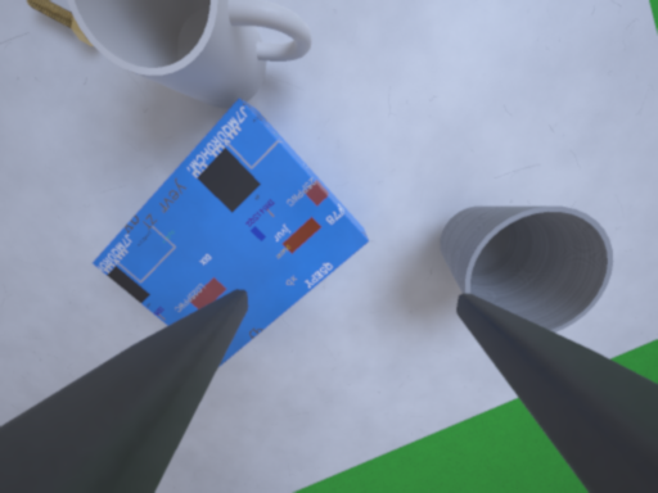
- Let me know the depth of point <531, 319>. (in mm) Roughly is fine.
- That's 189 millimeters.
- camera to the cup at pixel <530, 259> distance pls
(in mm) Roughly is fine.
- Around 217 millimeters.
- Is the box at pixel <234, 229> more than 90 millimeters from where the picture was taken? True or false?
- true
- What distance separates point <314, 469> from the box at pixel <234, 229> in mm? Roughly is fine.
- About 298 millimeters apart.
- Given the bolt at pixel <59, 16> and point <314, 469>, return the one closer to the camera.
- The bolt at pixel <59, 16> is closer.
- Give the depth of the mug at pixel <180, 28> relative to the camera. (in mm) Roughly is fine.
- Somewhere near 198 millimeters.
